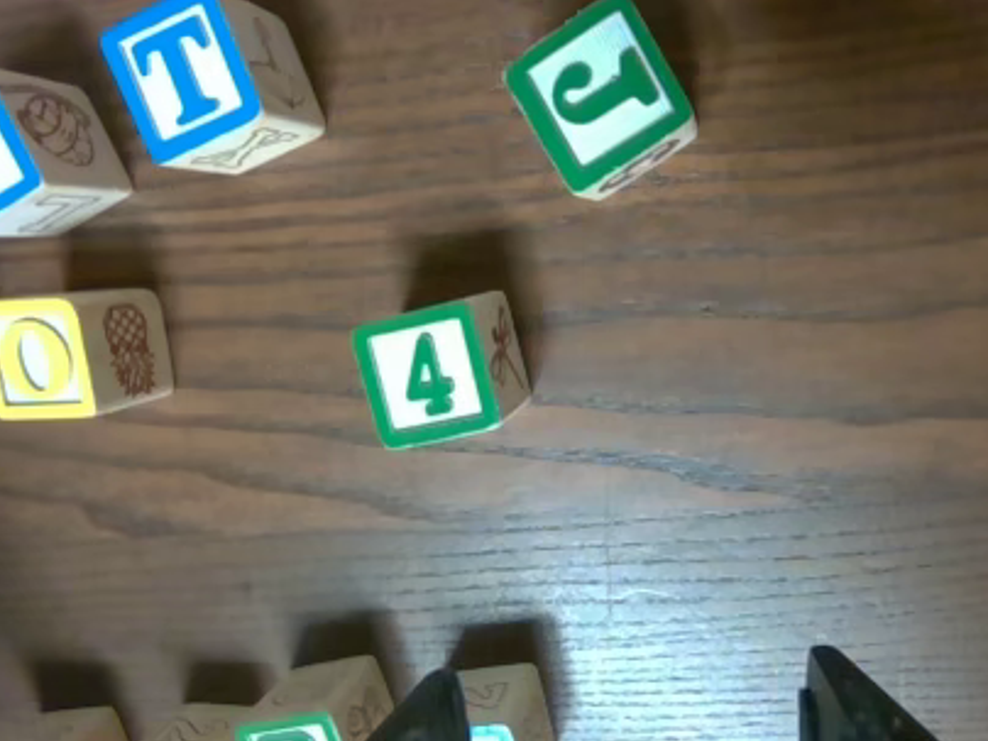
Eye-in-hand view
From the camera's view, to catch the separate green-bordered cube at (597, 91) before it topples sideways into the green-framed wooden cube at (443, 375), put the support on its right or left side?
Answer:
Left
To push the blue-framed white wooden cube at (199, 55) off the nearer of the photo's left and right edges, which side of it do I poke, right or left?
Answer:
Right
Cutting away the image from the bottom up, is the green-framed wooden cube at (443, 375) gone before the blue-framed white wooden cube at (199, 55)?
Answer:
Yes
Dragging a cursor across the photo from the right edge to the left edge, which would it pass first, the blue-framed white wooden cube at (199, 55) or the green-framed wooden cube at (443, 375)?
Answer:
The green-framed wooden cube
